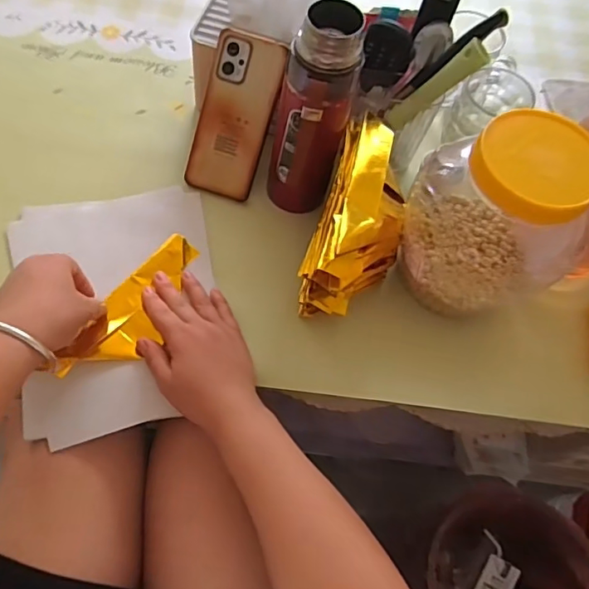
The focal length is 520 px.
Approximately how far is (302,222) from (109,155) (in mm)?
249

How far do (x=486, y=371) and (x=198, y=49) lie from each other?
17.95 inches

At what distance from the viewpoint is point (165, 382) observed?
446mm

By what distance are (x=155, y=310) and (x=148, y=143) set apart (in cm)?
24.3

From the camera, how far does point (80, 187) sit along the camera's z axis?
23.40 inches

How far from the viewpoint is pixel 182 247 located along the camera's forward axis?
21.12 inches

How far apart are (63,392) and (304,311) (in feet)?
0.787

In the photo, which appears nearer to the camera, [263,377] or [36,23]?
[263,377]

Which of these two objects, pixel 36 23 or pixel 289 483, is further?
pixel 36 23

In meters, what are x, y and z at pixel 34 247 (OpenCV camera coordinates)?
(-0.266, -0.048, 0.511)

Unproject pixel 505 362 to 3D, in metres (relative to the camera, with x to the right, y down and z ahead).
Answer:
(0.209, 0.069, 0.539)

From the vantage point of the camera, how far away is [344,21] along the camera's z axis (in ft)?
1.367

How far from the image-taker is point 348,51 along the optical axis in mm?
421

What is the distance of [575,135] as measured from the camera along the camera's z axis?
41.4 cm

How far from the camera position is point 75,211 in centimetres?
52.8

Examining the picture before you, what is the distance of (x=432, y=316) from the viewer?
54.9 cm

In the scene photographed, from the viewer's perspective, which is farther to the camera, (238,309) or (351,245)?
(238,309)

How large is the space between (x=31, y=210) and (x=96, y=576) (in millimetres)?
361

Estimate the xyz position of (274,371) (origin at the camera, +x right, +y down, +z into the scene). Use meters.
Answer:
(-0.022, 0.079, 0.533)

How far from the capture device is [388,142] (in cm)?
53.2

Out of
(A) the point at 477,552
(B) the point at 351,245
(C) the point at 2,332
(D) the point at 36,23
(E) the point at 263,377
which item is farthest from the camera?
(A) the point at 477,552

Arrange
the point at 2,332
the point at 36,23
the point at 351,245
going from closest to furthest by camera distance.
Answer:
the point at 2,332 < the point at 351,245 < the point at 36,23

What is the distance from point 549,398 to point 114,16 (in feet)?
2.333
